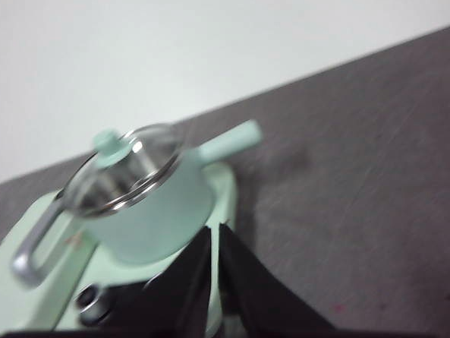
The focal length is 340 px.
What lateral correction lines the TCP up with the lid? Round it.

Left 4 inches.

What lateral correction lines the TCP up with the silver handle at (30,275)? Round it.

Left 8 inches.

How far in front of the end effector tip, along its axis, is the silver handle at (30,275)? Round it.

8 inches.

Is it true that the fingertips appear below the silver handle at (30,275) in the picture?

No.

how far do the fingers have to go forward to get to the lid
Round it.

11 inches.

